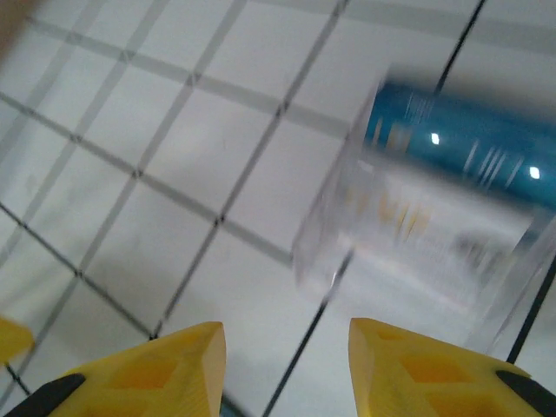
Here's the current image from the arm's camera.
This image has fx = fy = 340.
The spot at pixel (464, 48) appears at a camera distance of twenty-three centimetres.
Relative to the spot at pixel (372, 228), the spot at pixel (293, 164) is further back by seven centimetres.
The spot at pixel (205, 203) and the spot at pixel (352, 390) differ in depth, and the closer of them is the spot at pixel (352, 390).
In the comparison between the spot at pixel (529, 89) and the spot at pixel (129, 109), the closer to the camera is the spot at pixel (529, 89).
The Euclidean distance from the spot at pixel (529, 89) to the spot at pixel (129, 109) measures thirty-two centimetres.
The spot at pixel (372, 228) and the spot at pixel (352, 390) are ten centimetres apart.
